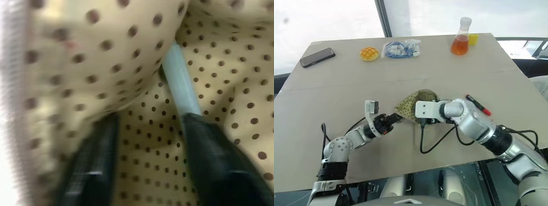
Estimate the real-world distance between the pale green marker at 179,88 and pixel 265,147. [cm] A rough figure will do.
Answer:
6 cm.
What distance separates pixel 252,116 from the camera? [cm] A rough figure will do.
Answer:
10 cm.
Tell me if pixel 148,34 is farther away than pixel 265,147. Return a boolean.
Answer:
False
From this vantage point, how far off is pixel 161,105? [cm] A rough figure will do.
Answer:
12 cm.
